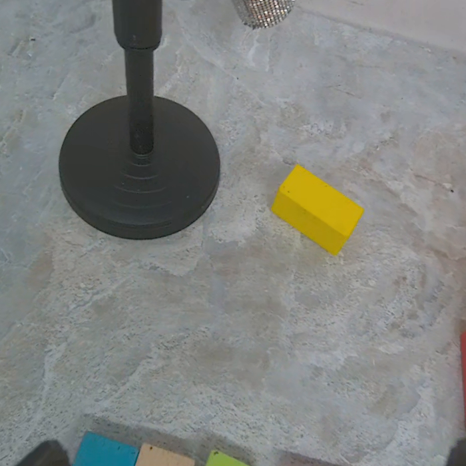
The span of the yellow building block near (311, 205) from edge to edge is 36 mm.
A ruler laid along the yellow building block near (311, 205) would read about 56 mm.
